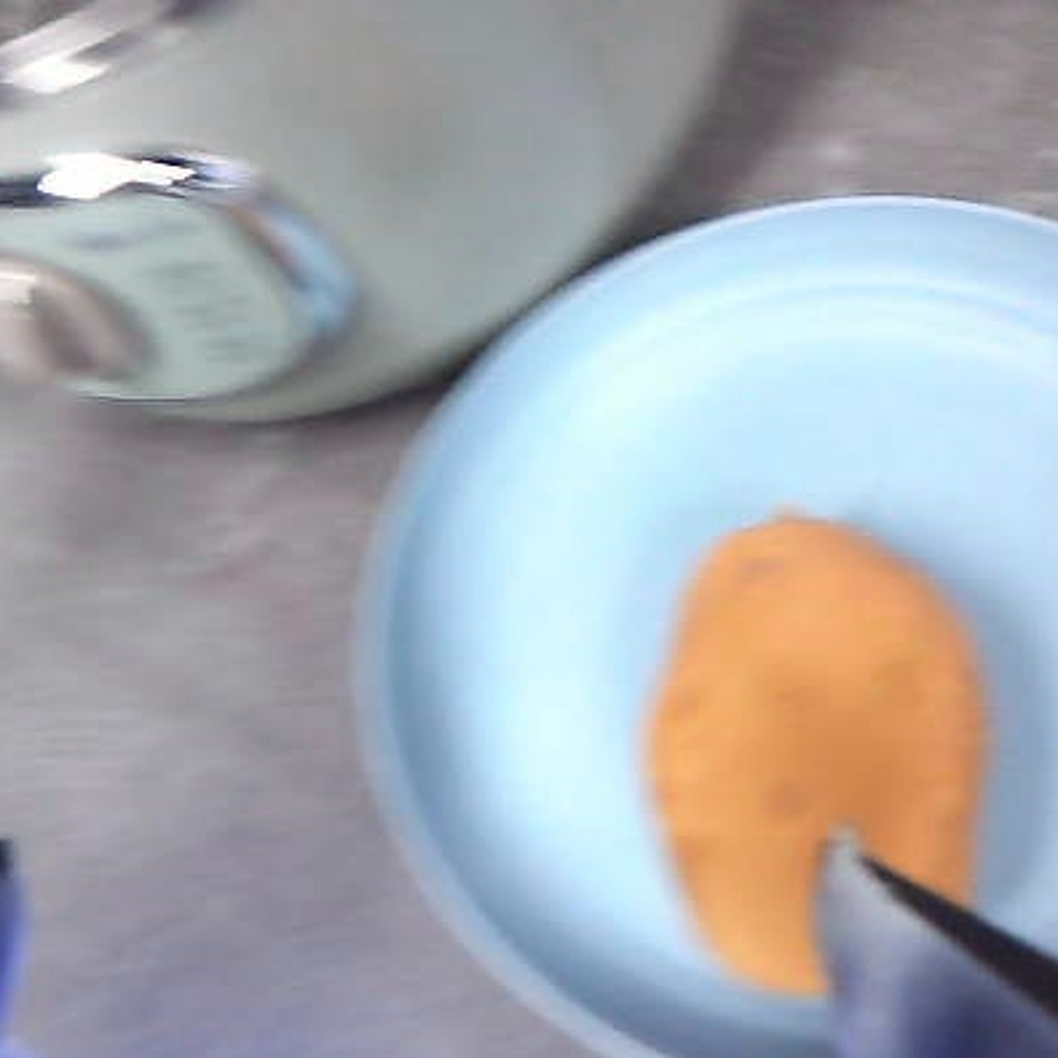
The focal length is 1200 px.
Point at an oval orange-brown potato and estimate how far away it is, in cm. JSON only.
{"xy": [818, 708], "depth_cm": 21.4}
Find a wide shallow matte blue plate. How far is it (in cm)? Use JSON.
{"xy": [997, 389], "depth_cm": 27.6}
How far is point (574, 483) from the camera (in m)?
0.304
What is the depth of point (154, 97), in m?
0.223
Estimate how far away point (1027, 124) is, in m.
0.299
